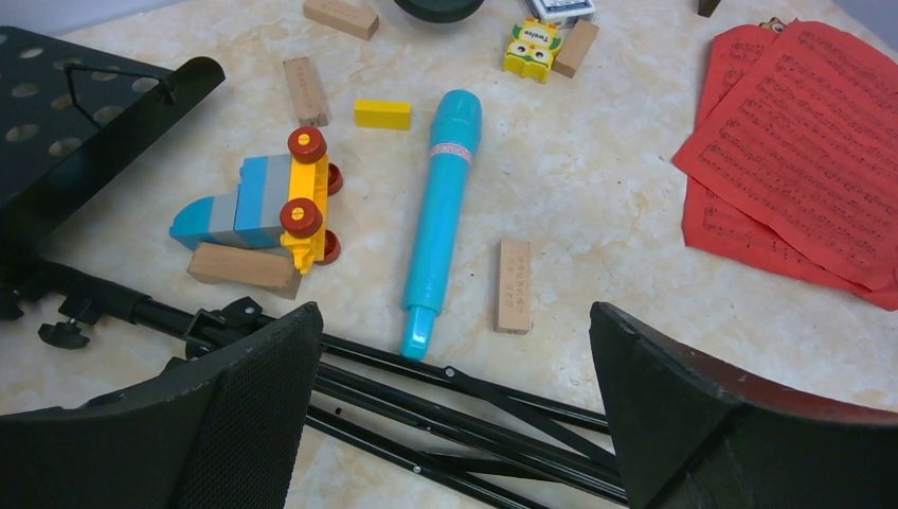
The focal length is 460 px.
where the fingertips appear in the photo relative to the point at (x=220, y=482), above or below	Above
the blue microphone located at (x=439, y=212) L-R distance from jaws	Left by 0.013 metres
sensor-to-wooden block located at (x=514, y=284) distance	0.360 metres
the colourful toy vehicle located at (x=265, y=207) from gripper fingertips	0.240 metres
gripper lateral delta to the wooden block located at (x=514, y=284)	Right by 0.045 metres
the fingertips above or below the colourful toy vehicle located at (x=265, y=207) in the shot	Below
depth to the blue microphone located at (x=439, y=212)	0.359 metres
